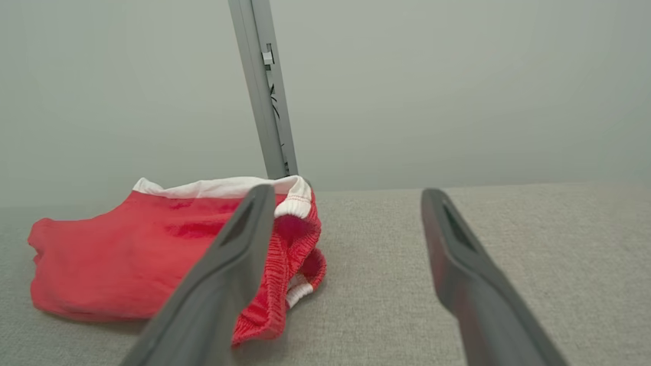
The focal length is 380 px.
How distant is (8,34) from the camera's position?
2.220 ft

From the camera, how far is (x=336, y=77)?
0.63 meters

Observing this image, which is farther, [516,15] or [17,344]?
[516,15]

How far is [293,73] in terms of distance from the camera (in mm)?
639

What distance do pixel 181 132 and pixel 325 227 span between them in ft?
1.56

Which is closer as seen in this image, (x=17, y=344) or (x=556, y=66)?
(x=17, y=344)

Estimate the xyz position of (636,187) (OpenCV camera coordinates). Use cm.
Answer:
(33.2, 0.5, 37.1)

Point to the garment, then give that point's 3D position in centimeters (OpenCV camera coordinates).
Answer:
(145, 256), at (-12.5, 5.1, 26.8)

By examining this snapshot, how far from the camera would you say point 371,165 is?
700mm

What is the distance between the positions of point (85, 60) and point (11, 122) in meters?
0.24

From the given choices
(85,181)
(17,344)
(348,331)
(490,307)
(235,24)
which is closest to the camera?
(490,307)

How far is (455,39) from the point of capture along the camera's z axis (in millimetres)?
570

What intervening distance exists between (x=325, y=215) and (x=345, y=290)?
0.12 meters

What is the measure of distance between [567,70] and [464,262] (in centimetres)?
63.0

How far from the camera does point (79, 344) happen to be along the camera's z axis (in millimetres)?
267

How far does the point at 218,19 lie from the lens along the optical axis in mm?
615

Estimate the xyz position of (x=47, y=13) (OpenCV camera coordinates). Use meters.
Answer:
(-0.479, -0.292, 0.650)

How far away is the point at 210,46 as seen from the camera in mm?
638
